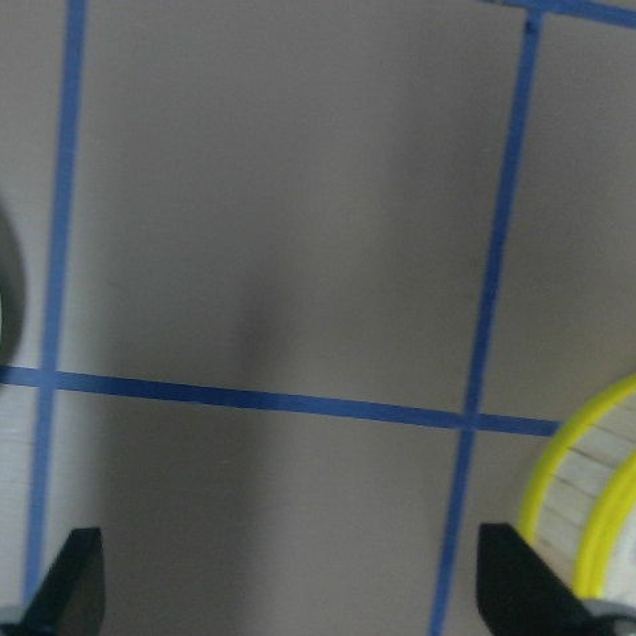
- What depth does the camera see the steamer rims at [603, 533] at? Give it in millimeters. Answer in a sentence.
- The camera is 300 mm from the steamer rims at [603, 533].
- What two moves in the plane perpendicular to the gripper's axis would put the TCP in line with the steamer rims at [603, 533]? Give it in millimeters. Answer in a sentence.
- The in-plane displacement from the gripper axis to the steamer rims at [603, 533] amounts to 167 mm to the right and 62 mm down.
